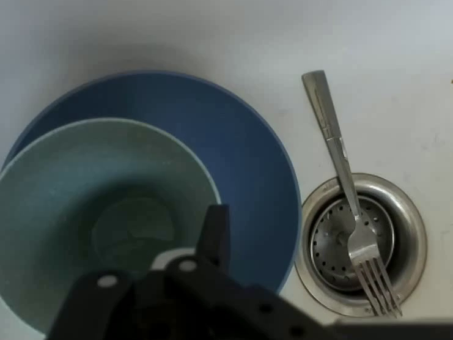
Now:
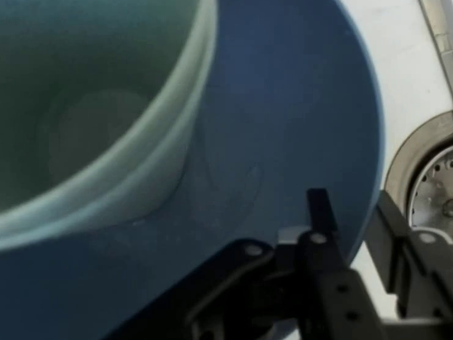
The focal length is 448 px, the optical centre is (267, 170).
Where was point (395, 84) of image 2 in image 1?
[297, 162]
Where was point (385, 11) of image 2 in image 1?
[288, 112]
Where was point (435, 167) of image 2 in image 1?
[329, 212]
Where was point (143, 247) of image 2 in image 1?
hidden
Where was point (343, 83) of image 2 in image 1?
[258, 183]
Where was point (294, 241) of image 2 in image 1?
on the gripper
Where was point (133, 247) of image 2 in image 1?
hidden
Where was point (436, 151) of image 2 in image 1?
[327, 205]
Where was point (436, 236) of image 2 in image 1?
on the gripper
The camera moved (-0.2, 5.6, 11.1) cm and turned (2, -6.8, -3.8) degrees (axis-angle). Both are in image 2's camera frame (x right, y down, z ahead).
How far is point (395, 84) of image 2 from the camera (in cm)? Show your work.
Same point in image 1: (297, 162)
Lens distortion: small
Without the rotation = (297, 162) rotated by (-2, 6.8, 3.8) degrees = (351, 181)
Disparity in y = 181 - 84 = 97 px
Pixels from centre = 181 - 170 = 11 px
Depth = (focal length * move down - pixels from centre * move ahead) / disparity = (448 * 5.6 - 11 * 11.1) / 97 = (2508.8 - 122.1) / 97 = 2386.7 / 97 = 24.6 cm
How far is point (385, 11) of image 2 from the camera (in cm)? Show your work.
Same point in image 1: (288, 112)
Lens distortion: small
Without the rotation = (288, 112) rotated by (-2, 6.8, 3.8) degrees = (345, 130)
Disparity in y = 130 - 11 = 119 px
Pixels from centre = 130 - 170 = -40 px
Depth = (focal length * move down - pixels from centre * move ahead) / disparity = (448 * 5.6 - (-40) * 11.1) / 119 = (2508.8 - (-444)) / 119 = 2952.8 / 119 = 24.8 cm
